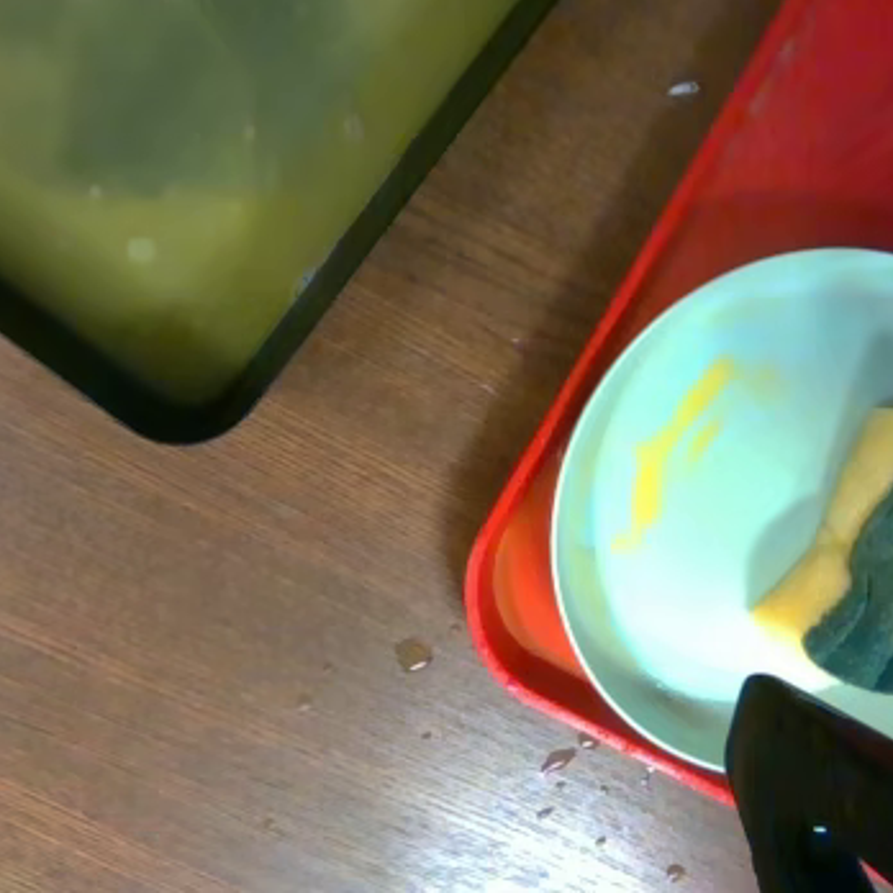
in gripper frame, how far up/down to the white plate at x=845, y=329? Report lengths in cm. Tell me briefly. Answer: Move the gripper 2.4 cm down.
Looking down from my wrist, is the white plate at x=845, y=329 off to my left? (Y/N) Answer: N.
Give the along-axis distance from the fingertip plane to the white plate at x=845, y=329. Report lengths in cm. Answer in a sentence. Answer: The white plate at x=845, y=329 lies ahead of the gripper tips, along the gripper axis, by 21.1 cm.
